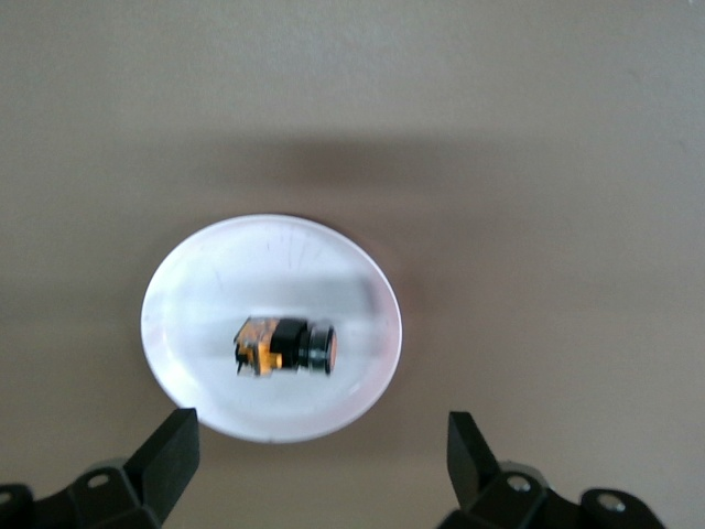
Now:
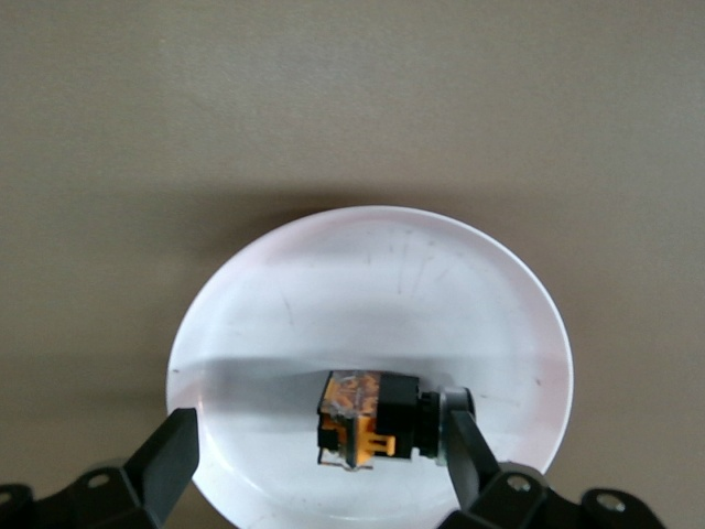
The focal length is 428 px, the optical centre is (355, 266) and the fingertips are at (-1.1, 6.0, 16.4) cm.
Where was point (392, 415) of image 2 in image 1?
[280, 343]
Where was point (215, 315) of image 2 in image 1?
[170, 283]
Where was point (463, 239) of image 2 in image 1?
[326, 234]
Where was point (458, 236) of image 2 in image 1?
[323, 232]
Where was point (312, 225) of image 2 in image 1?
[227, 225]
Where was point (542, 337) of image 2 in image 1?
[381, 294]
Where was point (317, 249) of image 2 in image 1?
[234, 240]
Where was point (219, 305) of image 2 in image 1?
[172, 276]
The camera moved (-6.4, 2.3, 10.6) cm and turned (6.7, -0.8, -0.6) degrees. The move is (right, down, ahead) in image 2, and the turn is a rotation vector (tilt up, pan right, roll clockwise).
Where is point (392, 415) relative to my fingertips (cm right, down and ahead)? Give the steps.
In image 1: (280, 343)
Lens distortion: small
With the camera's turn undone = (280, 343) rotated by (-6.7, 0.8, 0.6) degrees = (283, 395)
Disparity in x = 283 - 392 = -109 px
Pixels from centre = 283 - 355 = -72 px
Depth = (focal length · move right - pixels from centre · move ahead) / disparity = (428 · (-6.4) - (-72) · 10.6) / (-109) = (-2739.2 - (-763.2)) / (-109) = -1976 / (-109) = 18.1 cm
Right of the camera = (x - centre x) · depth / focal length = (392 - 355) · 18.1 / 428 = 1.6 cm
Down from the camera = (y - centre y) · depth / focal length = (415 - 266) · 18.1 / 428 = 6.3 cm
Offset = (right, down, depth) - fingertips = (1.6, 6.3, 18.1) - (-1.1, 6.0, 16.4) = (2.7, 0.3, 1.7) cm
Is that point where the fingertips would close? no
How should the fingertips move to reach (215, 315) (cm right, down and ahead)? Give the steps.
In image 1: (170, 283)
Lens distortion: too large to triangulate
Depth ≈ 19.1 cm
Right of the camera = (x - centre x) · depth / focal length = (215 - 355) · 19.1 / 428 = -6.2 cm
Down from the camera = (y - centre y) · depth / focal length = (315 - 266) · 19.1 / 428 = 2.2 cm
Offset = (right, down, depth) - fingertips = (-6.2, 2.2, 19.1) - (-1.1, 6.0, 16.4) = (-5.1, -3.8, 2.7) cm
Is that point where the fingertips would close? no
